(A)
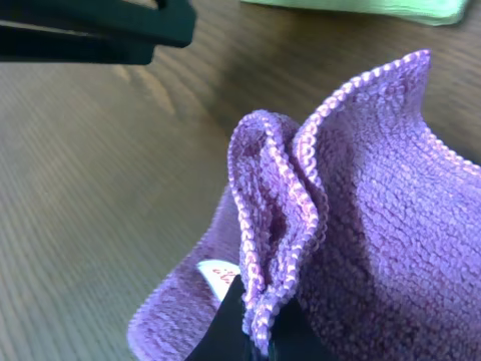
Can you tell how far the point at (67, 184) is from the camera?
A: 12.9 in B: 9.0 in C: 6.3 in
B
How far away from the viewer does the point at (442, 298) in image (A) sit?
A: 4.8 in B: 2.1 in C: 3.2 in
A
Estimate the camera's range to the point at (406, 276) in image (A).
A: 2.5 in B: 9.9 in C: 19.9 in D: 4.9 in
D
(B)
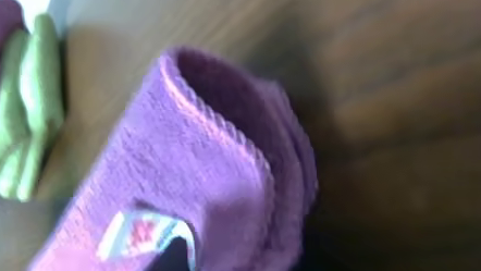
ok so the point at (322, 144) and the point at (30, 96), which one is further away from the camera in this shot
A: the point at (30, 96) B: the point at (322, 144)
A
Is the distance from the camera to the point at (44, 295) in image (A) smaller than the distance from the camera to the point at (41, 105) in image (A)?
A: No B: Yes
B
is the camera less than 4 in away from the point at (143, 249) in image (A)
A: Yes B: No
B
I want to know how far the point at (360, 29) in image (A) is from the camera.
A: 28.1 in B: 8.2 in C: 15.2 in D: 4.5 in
B
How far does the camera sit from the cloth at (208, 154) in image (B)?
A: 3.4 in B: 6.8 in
A
